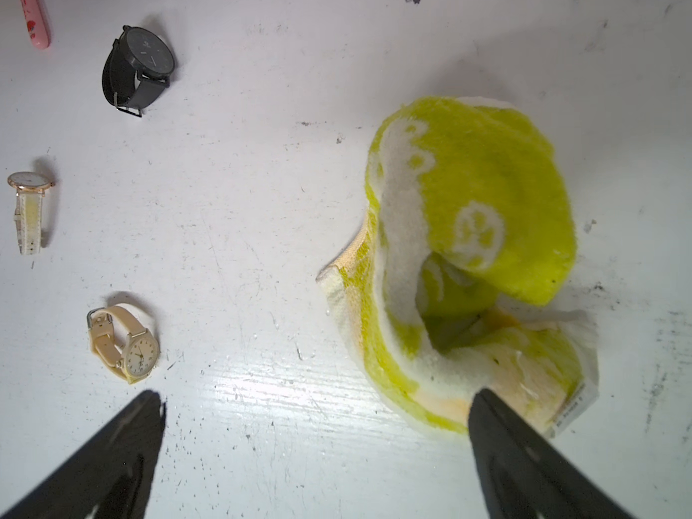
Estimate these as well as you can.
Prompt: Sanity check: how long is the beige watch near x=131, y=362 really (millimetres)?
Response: 76

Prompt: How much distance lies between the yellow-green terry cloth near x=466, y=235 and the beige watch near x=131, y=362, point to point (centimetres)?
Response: 27.7

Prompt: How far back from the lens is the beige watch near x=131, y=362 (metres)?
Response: 0.274

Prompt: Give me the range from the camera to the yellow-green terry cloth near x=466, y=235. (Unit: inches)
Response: 4.6

